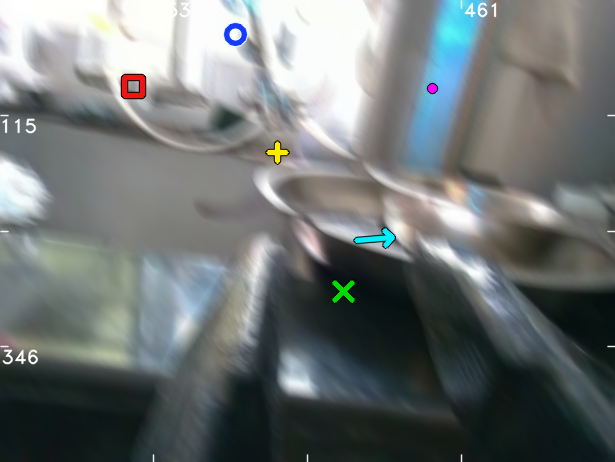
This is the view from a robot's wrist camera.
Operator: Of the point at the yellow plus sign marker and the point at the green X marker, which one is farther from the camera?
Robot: the point at the yellow plus sign marker
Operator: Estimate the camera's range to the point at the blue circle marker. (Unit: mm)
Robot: approx. 603 millimetres
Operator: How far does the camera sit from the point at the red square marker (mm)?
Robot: approx. 568 millimetres
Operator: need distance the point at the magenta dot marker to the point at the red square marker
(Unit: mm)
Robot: approx. 439 millimetres
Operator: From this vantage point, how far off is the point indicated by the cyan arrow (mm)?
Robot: approx. 231 millimetres
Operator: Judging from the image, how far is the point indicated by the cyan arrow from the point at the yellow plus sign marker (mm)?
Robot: approx. 397 millimetres
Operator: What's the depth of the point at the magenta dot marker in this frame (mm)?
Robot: approx. 349 millimetres
